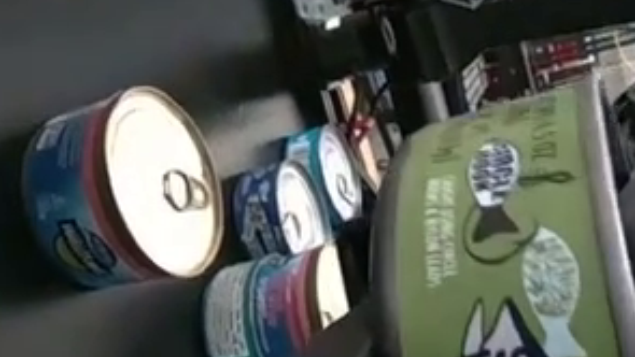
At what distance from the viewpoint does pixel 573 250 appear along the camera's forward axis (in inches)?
3.31

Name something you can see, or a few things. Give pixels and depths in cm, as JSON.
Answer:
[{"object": "side wall", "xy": [412, 349], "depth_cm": 8.8}]

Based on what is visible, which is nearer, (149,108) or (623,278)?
(623,278)

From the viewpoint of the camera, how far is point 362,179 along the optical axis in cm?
66.2

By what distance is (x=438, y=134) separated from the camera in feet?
0.355

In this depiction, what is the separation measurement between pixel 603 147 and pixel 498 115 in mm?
19

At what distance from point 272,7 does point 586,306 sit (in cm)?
58.2

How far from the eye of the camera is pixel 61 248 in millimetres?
306

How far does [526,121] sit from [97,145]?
0.749 feet

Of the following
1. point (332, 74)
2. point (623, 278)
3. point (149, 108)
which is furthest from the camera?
point (332, 74)

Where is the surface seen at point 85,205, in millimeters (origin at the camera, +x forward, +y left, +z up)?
(296, 89, -11)

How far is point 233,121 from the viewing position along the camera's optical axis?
0.508m

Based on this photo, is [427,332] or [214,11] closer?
[427,332]

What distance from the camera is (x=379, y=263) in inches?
3.78

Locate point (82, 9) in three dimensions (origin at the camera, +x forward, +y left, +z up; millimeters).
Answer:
(384, 115, 85)

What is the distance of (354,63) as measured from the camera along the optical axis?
0.643 m

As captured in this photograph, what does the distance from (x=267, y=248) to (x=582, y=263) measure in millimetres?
385

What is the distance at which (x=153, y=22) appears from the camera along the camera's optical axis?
1.459 feet
